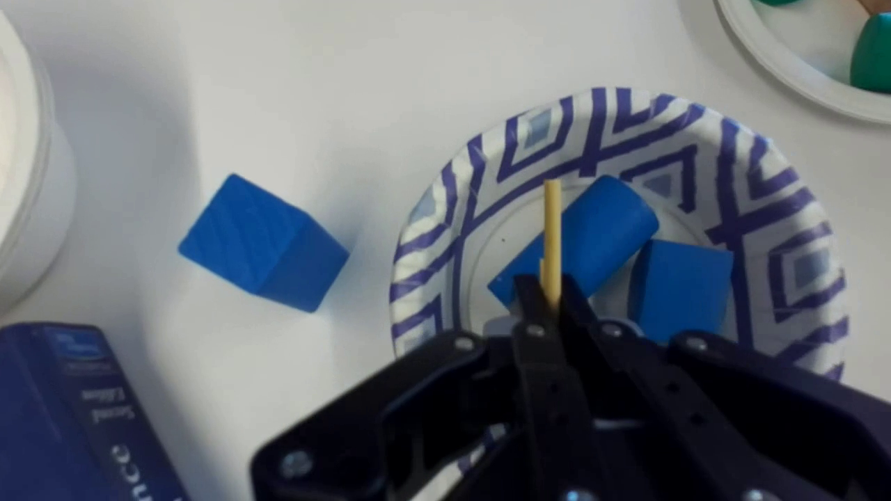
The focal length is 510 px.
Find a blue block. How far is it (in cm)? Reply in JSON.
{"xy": [255, 239], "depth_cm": 15.1}
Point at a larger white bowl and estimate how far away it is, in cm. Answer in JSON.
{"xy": [38, 178], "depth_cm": 15.8}
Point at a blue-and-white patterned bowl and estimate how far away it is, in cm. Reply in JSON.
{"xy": [715, 179], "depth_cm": 17.5}
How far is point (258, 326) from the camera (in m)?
0.202
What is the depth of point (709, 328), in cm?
17.3
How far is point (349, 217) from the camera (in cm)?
21.1
